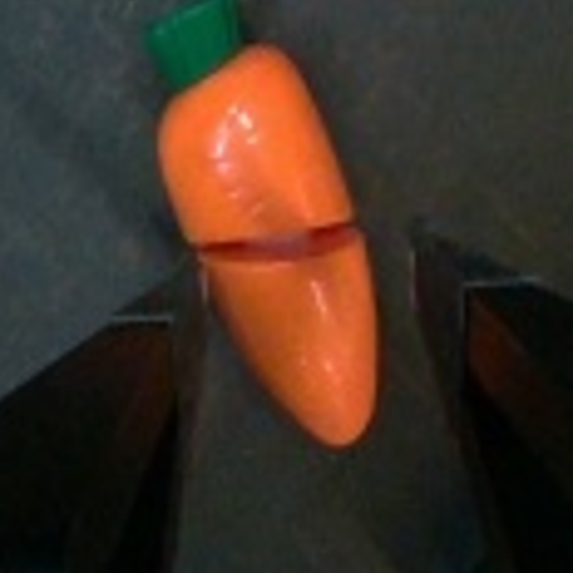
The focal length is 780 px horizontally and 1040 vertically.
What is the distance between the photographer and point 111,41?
0.635 feet

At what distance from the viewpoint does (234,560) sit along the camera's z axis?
0.23m

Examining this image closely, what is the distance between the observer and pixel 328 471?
0.723 feet

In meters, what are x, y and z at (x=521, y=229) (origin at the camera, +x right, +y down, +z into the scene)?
(0.063, -0.011, 0.206)

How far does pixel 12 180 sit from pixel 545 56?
0.14 m

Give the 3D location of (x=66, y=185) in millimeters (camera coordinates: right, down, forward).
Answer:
(-57, -20, 202)

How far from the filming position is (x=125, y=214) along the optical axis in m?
0.20

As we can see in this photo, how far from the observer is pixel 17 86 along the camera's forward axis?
0.20 meters

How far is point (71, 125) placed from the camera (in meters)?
0.20

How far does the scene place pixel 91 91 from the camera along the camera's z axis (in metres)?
0.20

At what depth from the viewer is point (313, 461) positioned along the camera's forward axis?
220mm

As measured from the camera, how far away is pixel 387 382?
21.5 cm

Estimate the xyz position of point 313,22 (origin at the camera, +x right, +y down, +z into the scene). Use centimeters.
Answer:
(0.7, -5.0, 19.3)
